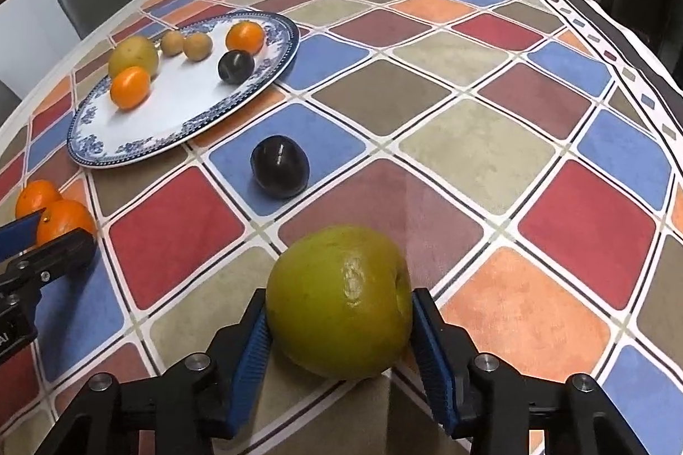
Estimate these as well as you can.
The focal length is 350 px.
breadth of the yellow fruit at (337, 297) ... 4.2 cm
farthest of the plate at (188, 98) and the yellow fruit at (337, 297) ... The plate
